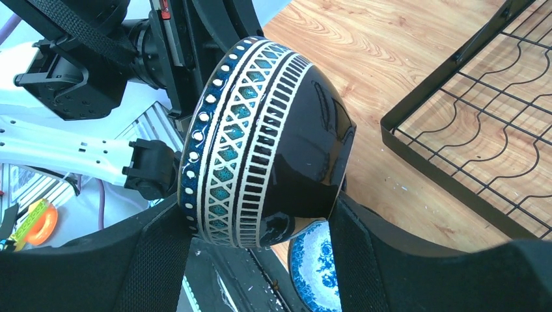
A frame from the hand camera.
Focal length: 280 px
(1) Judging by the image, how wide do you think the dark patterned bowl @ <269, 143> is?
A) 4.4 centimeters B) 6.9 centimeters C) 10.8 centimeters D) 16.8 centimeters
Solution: B) 6.9 centimeters
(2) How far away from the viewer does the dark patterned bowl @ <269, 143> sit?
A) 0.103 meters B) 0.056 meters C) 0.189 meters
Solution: A) 0.103 meters
